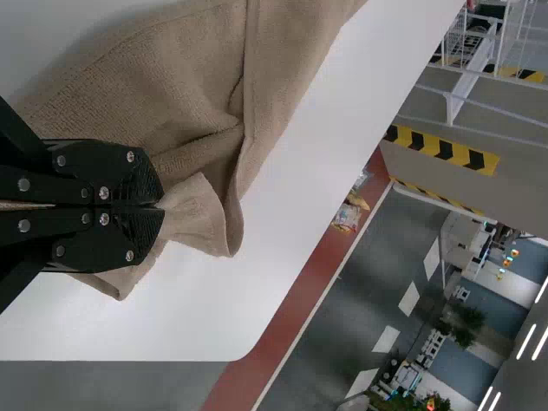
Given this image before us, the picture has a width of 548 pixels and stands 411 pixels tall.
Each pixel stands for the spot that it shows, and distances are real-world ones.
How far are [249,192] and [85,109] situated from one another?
0.635ft

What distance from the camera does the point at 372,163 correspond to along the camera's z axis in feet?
8.66

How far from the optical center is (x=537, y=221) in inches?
86.90

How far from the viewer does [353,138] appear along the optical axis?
0.51 meters

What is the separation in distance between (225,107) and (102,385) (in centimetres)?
163.0

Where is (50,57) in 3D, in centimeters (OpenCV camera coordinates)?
(-13.4, -8.9, 20.5)

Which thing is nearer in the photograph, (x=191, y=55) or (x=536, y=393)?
(x=191, y=55)

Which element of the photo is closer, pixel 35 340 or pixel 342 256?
pixel 35 340

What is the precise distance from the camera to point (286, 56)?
0.948 ft

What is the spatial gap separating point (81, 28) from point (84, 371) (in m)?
1.54

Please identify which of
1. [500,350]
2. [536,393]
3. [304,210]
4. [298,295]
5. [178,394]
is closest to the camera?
[304,210]

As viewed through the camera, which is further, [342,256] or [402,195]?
[402,195]

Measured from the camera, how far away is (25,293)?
9.41 inches

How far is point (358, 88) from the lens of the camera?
1.514 feet

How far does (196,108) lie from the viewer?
254mm

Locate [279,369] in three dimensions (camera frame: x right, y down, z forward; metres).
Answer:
(0.050, 1.435, 2.966)

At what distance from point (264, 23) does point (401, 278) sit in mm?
5553

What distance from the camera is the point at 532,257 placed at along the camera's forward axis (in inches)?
453.63

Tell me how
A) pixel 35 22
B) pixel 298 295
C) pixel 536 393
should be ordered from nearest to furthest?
1. pixel 35 22
2. pixel 298 295
3. pixel 536 393

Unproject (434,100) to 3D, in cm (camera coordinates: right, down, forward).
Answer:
(109.0, -71.6, 228.4)

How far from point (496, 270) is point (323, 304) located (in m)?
11.88

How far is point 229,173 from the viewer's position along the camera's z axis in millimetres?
298

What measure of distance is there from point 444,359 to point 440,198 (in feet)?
40.53
